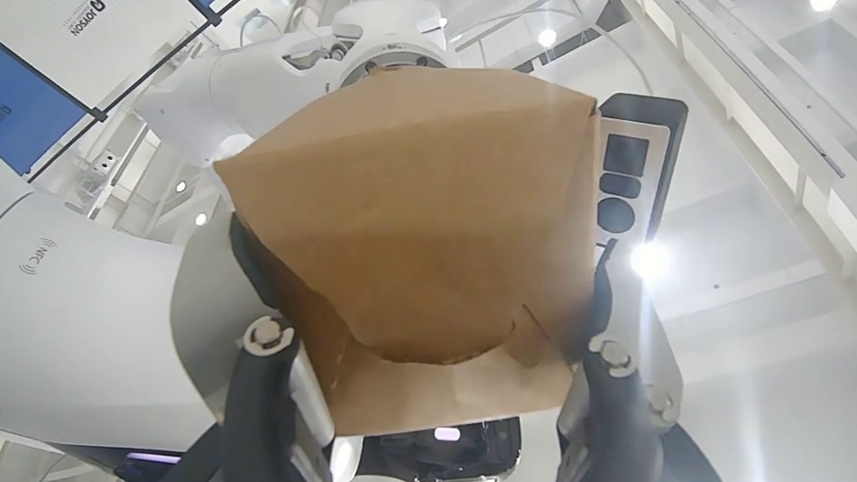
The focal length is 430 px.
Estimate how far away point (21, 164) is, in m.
3.679
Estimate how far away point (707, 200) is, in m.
5.278
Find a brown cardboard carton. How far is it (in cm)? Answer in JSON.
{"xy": [419, 213], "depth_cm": 9.3}
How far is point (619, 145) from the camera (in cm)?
18.1
